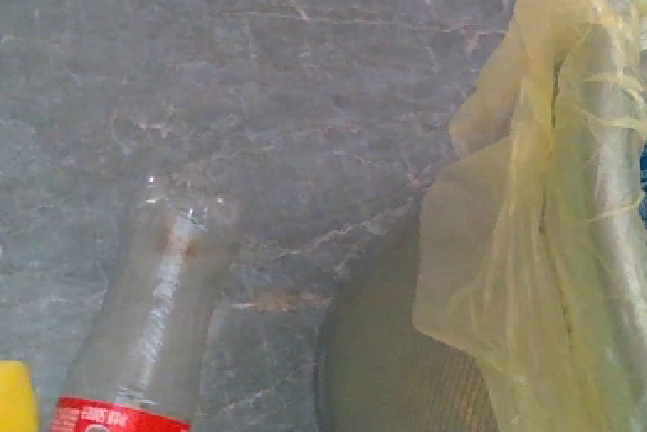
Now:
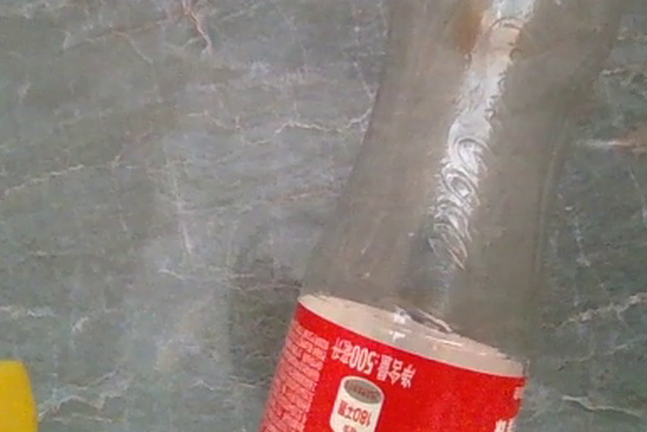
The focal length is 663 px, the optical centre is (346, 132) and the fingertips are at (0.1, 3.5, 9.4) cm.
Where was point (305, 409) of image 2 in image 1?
out of view
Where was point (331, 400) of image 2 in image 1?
out of view
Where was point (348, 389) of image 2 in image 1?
out of view
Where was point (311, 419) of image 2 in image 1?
out of view
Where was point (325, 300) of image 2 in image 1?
[76, 392]
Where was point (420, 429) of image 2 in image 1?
out of view
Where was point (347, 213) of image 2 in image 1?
[90, 347]
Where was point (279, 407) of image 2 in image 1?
out of view
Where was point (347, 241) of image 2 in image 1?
[90, 360]
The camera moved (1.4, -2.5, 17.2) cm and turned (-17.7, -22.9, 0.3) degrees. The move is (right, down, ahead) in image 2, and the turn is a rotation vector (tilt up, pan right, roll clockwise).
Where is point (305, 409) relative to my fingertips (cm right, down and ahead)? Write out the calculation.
Match in image 1: out of view, so can't triangulate
Depth ≈ 15.1 cm
Right of the camera = (x - centre x) * depth / focal length = (305 - 346) * 15.1 / 663 = -0.9 cm
Down from the camera = (y - centre y) * depth / focal length = (409 - 132) * 15.1 / 663 = 6.3 cm
From the fingertips = (right, down, depth) - fingertips = (-0.9, 6.3, 15.1) - (0.1, 3.5, 9.4) = (-1.0, 2.8, 5.7) cm
Between the fingers? no
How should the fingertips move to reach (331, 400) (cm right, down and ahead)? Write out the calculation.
Match in image 1: out of view, so can't triangulate
Depth ≈ 14.7 cm
Right of the camera = (x - centre x) * depth / focal length = (331 - 346) * 14.7 / 663 = -0.3 cm
Down from the camera = (y - centre y) * depth / focal length = (400 - 132) * 14.7 / 663 = 5.9 cm
From the fingertips = (right, down, depth) - fingertips = (-0.3, 5.9, 14.7) - (0.1, 3.5, 9.4) = (-0.4, 2.4, 5.3) cm
Between the fingers? no
